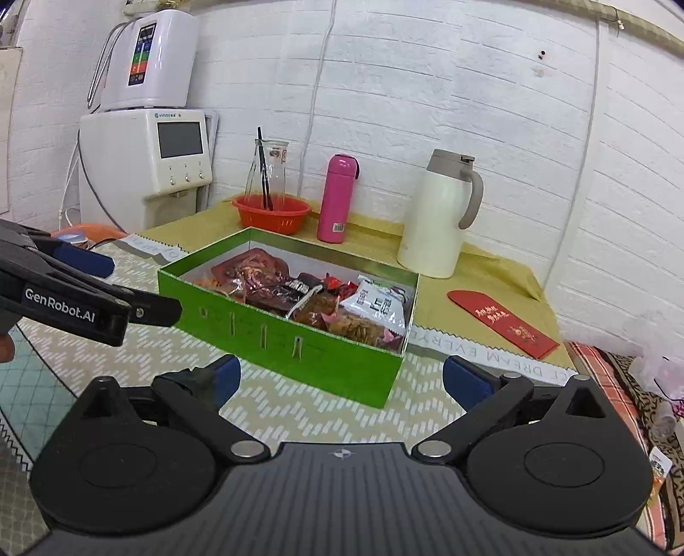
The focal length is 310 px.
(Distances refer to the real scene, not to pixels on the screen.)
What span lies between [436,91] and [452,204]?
28.7 cm

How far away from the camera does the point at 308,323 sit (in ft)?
1.095

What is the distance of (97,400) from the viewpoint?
6.3 centimetres

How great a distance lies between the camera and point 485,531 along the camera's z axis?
3.3cm

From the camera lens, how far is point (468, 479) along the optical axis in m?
0.045

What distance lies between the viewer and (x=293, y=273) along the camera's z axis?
509 millimetres

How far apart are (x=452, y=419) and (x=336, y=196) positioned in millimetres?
533

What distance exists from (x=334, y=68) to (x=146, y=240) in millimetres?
594

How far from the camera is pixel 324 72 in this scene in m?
0.680

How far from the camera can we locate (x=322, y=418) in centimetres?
27.4

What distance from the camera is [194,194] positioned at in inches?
34.32

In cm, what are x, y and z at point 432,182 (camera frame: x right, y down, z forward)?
(18.2, -19.3, 60.6)

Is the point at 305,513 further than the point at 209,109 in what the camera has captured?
No

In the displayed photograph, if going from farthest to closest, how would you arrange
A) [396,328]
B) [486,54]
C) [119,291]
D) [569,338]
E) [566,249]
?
[569,338]
[566,249]
[486,54]
[396,328]
[119,291]

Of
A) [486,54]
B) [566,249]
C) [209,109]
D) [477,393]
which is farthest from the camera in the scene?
[209,109]

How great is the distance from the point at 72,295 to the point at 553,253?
84.8 cm

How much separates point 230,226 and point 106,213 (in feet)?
1.474

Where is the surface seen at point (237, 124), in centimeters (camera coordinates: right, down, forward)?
(-29.7, -43.5, 79.4)

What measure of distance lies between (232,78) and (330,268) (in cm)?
68.8

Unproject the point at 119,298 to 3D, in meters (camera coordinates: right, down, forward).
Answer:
(-0.113, 0.010, 0.132)

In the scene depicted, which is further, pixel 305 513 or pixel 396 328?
pixel 396 328

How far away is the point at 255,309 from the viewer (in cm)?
29.0

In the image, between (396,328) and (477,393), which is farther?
(396,328)
